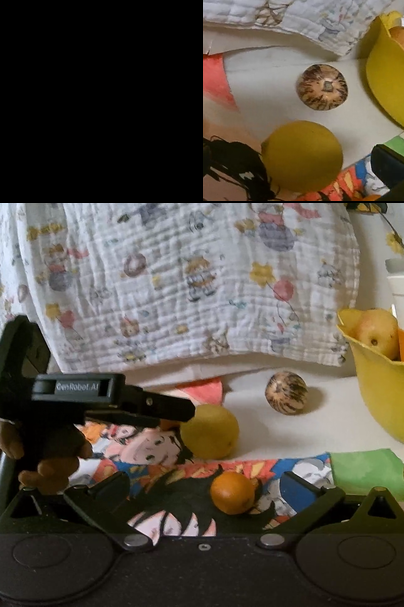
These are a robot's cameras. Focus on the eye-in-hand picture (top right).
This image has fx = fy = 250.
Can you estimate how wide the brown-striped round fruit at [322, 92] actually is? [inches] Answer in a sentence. The physical width of the brown-striped round fruit at [322, 92] comes out to 2.0 in.
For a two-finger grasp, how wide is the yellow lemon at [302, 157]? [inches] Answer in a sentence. The real-world width of the yellow lemon at [302, 157] is close to 2.3 in.
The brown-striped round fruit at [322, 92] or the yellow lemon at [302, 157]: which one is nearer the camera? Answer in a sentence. Of the brown-striped round fruit at [322, 92] and the yellow lemon at [302, 157], nearest the camera position is the yellow lemon.
